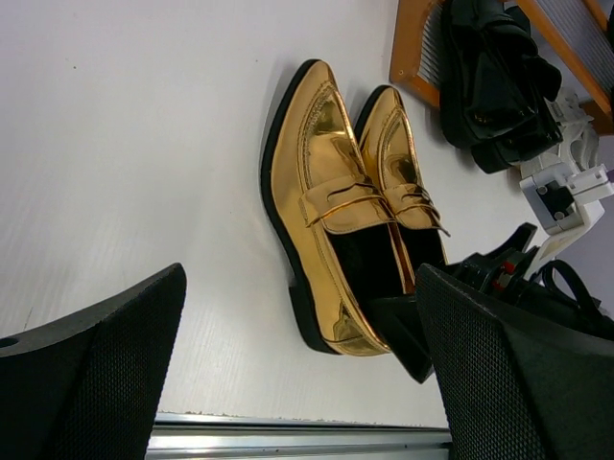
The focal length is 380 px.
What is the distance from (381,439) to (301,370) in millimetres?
146

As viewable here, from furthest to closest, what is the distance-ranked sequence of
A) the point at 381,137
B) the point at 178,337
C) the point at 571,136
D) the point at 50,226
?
1. the point at 571,136
2. the point at 381,137
3. the point at 178,337
4. the point at 50,226

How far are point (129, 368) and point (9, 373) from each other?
44 mm

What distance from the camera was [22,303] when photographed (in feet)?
0.811

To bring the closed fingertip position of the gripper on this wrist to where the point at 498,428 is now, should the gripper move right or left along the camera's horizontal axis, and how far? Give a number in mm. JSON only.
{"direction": "right", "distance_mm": 49}

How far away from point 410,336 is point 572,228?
0.414ft

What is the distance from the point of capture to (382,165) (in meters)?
0.396

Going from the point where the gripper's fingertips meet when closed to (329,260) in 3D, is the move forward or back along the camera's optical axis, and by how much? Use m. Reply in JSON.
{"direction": "forward", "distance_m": 0.175}

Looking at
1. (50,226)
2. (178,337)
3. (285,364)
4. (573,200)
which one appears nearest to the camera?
(573,200)

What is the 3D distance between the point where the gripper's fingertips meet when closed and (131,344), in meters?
0.065

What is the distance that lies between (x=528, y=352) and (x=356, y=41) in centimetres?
46.0

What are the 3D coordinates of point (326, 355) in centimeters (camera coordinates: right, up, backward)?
(1.9, -12.8, -39.2)

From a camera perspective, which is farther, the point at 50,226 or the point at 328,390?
the point at 328,390

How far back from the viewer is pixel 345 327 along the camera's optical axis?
1.066 ft

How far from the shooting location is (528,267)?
0.780ft

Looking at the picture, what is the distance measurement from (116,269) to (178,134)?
4.82 inches

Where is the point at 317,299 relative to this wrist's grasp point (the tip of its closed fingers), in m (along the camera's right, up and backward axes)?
(0.012, -0.043, -0.194)

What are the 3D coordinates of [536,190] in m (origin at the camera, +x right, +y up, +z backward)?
(0.145, 0.027, -0.237)

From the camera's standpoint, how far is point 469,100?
482 mm

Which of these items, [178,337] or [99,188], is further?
[178,337]

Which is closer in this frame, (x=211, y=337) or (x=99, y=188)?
(x=99, y=188)

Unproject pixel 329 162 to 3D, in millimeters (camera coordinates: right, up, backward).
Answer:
(20, 65, -351)

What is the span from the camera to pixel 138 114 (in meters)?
0.301

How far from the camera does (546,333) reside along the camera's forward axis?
3.31 inches

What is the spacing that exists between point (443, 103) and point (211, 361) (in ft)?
1.421

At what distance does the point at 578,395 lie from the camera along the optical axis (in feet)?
0.205

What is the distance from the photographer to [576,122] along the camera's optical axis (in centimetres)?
61.4
